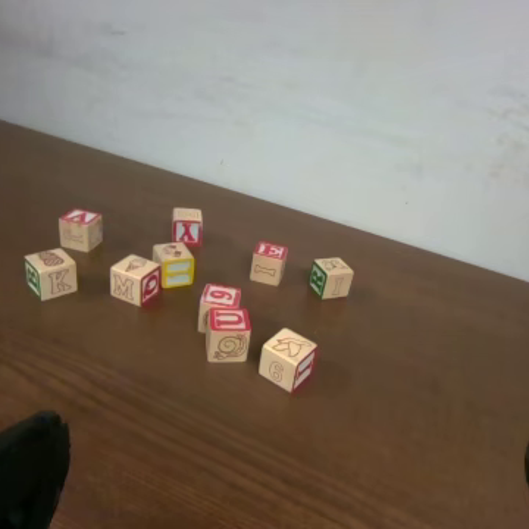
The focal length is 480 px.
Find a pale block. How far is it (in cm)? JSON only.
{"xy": [50, 265], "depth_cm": 39.0}
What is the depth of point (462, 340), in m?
0.457
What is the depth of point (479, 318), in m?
0.500
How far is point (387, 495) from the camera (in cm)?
29.0
